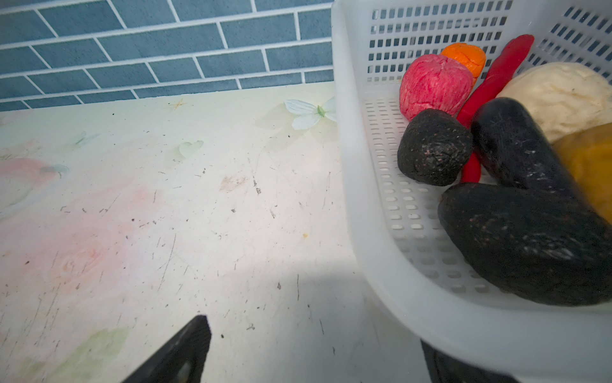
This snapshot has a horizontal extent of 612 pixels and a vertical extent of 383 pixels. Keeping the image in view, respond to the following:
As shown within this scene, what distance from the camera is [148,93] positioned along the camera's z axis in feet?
1.416

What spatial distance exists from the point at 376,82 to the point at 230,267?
1.003ft

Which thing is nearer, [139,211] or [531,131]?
[531,131]

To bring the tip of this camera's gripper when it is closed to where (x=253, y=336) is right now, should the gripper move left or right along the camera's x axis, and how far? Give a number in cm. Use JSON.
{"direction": "left", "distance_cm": 4.0}

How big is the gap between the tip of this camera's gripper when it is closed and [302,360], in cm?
6.5

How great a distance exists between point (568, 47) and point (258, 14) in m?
0.390

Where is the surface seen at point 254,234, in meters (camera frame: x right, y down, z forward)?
(-0.053, 0.030, 0.200)

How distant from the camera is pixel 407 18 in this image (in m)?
0.270

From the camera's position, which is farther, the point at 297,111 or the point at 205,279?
the point at 297,111

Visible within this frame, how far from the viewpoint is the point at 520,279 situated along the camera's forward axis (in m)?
0.127

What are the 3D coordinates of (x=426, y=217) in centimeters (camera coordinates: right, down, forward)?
(10.3, 1.4, 19.3)

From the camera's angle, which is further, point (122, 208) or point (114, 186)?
point (114, 186)

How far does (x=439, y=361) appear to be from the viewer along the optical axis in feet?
0.259

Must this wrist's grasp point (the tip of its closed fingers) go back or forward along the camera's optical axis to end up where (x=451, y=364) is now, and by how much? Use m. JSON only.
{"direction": "back", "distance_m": 0.023}

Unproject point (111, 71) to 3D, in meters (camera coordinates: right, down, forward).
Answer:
(-0.374, -0.225, 0.403)

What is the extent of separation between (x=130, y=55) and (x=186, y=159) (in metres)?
0.270

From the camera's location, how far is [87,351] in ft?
0.508

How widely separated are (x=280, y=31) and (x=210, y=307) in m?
0.382

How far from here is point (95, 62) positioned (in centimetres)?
39.1

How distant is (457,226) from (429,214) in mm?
52

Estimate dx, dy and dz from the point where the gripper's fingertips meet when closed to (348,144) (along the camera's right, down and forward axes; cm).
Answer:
(1.8, -7.5, 0.5)

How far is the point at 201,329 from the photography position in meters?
0.087

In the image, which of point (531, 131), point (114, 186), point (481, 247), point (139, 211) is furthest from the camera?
point (114, 186)

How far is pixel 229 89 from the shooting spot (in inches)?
16.58

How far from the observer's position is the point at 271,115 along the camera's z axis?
32.1 cm

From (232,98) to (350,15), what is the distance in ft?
0.704

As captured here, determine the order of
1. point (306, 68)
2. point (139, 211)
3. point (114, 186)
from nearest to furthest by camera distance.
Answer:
1. point (139, 211)
2. point (114, 186)
3. point (306, 68)
